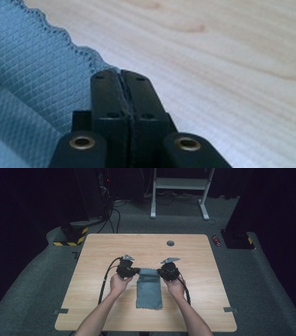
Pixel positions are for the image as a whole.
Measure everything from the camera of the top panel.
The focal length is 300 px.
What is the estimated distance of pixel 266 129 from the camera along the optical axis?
0.564ft

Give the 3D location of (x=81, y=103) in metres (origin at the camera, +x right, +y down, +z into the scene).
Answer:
(-0.022, 0.006, 0.098)

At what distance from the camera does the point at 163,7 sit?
0.679 feet

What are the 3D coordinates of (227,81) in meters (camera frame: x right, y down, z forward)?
(0.044, -0.002, 0.184)

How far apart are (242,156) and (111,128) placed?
10.7cm

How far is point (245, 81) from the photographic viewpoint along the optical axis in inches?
7.28

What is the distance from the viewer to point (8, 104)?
0.511 feet

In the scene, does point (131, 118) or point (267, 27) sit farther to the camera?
point (267, 27)

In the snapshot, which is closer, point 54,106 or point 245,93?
point 54,106

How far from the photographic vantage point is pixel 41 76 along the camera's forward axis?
0.333 feet

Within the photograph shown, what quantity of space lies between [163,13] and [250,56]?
0.196 feet

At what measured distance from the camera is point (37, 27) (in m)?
0.11

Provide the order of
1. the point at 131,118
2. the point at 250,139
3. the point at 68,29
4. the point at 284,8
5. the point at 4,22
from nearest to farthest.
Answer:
the point at 131,118 < the point at 4,22 < the point at 250,139 < the point at 68,29 < the point at 284,8

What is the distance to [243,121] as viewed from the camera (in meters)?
0.17

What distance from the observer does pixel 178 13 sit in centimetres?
20.5

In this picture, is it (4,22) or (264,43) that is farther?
(264,43)

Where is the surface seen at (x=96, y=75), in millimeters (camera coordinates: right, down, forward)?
(-17, -3, 96)

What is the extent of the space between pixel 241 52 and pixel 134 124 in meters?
0.13

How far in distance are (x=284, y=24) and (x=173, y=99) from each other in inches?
3.54

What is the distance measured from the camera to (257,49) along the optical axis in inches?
7.73

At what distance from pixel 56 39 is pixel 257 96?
0.396 feet

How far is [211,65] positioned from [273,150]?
56 millimetres

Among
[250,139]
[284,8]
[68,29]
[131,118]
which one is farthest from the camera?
[284,8]
